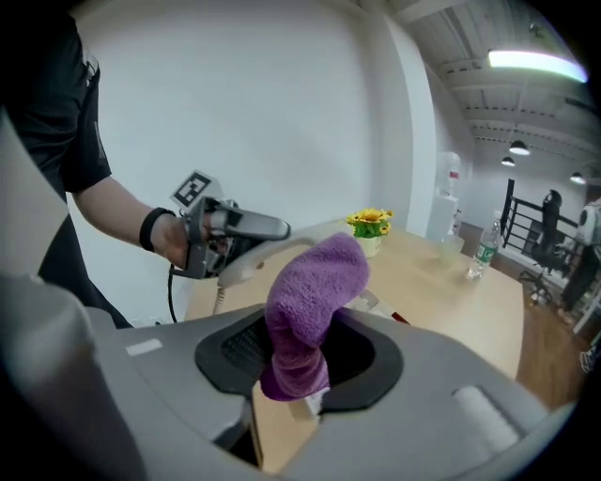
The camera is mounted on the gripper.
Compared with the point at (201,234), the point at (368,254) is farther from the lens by thirty-four centimetres.
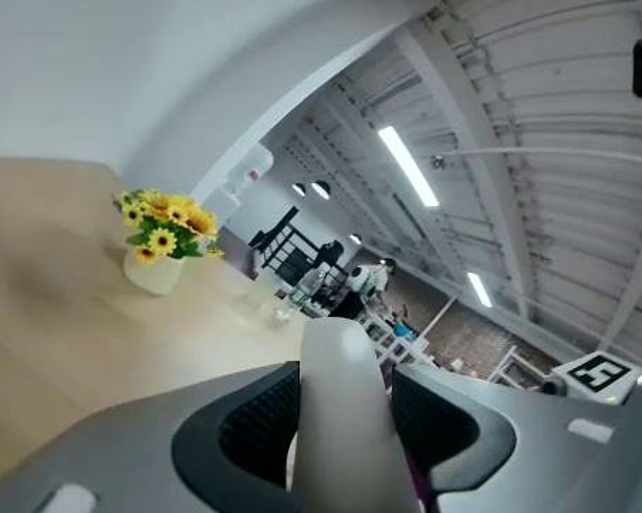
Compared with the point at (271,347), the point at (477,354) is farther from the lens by three hundred four centimetres.
